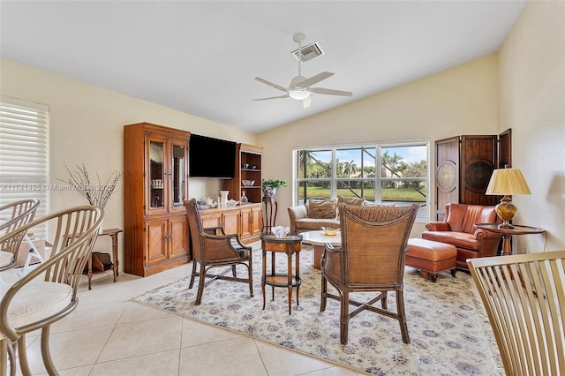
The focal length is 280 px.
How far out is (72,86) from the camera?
10.9ft

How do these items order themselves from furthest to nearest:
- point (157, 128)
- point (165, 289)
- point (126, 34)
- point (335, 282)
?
1. point (157, 128)
2. point (165, 289)
3. point (126, 34)
4. point (335, 282)

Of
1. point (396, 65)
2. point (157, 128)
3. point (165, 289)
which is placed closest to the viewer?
point (165, 289)

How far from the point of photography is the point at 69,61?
296cm

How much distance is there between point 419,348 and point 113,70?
13.5 feet

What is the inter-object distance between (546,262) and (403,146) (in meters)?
4.95

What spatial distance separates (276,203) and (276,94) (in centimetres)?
279

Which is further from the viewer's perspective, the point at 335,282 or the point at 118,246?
the point at 118,246

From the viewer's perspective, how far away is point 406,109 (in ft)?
18.1

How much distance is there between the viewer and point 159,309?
2.75 meters

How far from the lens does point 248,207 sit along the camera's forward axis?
565 cm

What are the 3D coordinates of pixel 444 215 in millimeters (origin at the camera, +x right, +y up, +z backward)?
(2887, -496, -4973)

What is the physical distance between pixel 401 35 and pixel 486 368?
3.64 metres

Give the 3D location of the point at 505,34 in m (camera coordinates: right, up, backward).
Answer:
(3.41, 2.34, -4.27)

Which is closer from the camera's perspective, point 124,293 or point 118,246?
point 124,293

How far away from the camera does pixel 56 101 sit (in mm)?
3188

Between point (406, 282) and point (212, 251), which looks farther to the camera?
point (406, 282)

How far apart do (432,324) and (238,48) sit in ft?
11.4

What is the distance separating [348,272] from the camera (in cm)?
215

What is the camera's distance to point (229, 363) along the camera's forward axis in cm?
194

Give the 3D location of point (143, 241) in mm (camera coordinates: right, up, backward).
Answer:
(-1846, -709, -3705)

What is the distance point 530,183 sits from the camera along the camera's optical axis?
358 centimetres

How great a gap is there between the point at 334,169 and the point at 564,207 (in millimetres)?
3987
